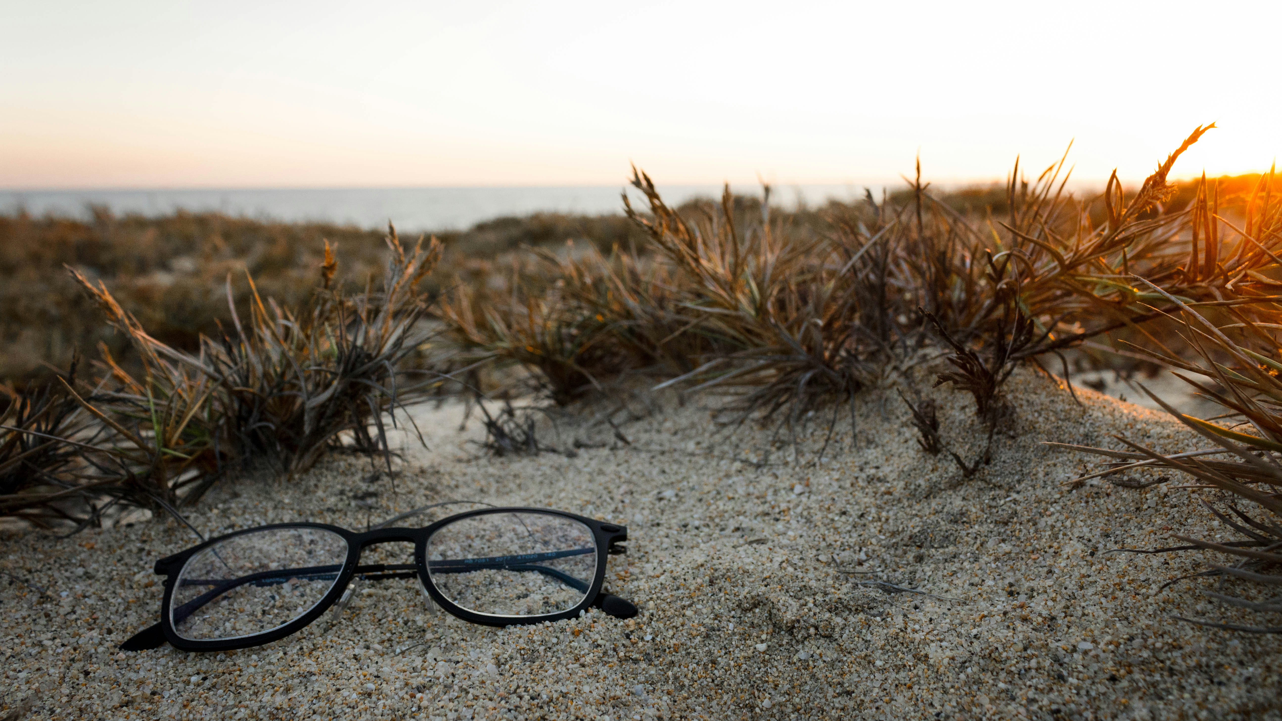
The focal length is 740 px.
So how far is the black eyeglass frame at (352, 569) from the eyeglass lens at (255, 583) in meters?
0.029

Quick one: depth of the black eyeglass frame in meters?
0.211

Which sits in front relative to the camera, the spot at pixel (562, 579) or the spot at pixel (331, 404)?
spot at pixel (562, 579)

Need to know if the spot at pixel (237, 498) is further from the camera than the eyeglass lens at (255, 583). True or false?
true

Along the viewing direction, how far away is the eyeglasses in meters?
0.218

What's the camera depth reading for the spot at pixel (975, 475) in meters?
0.216

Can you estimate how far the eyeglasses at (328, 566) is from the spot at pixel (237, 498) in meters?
0.053

